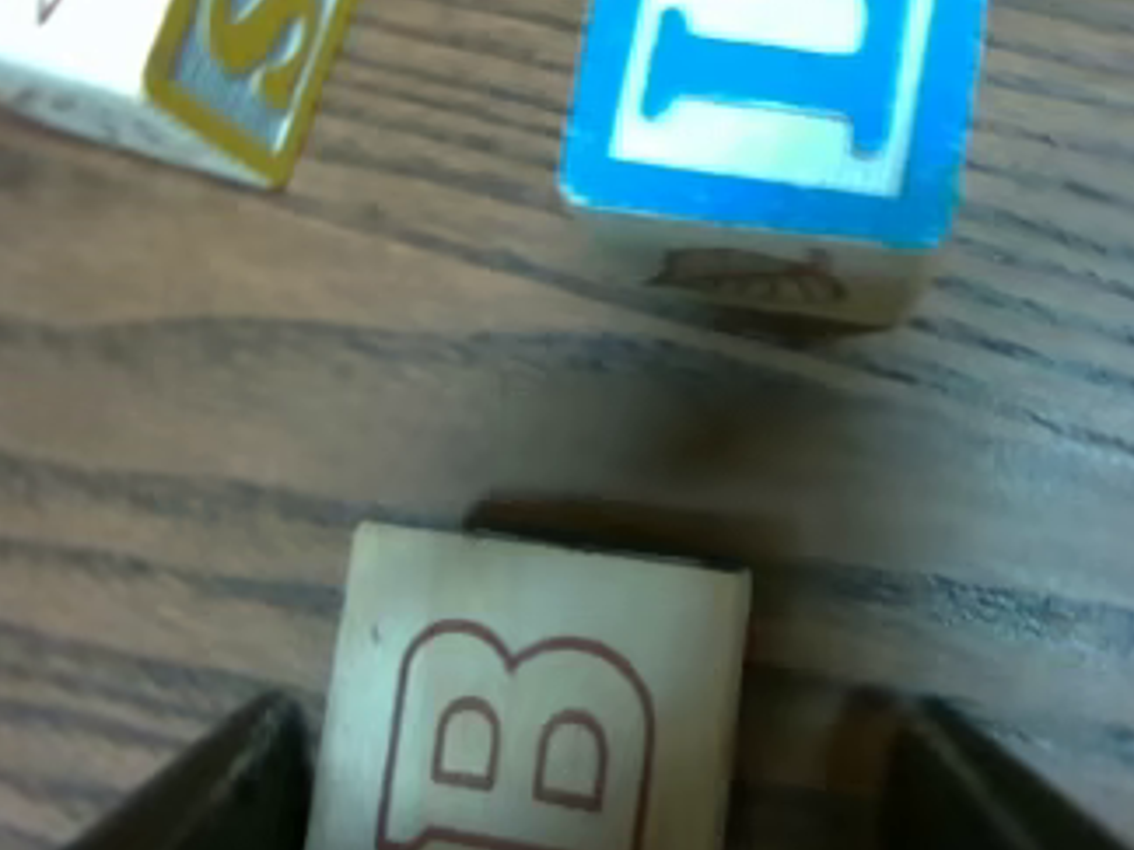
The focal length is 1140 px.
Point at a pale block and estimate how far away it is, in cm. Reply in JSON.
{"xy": [537, 680], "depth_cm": 8.1}
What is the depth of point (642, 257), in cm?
10.0
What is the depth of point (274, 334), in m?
0.12
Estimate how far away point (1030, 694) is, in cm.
10.3
